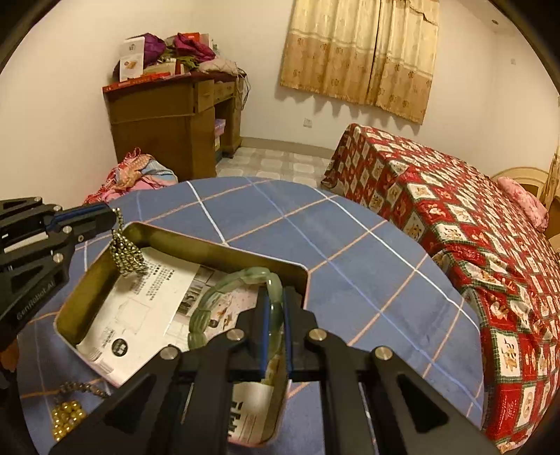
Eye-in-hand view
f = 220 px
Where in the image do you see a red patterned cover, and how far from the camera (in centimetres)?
(454, 217), 39.3 cm
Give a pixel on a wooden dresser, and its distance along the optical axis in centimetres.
(168, 119), 89.1 cm
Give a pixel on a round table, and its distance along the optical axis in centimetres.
(349, 245), 27.7 cm
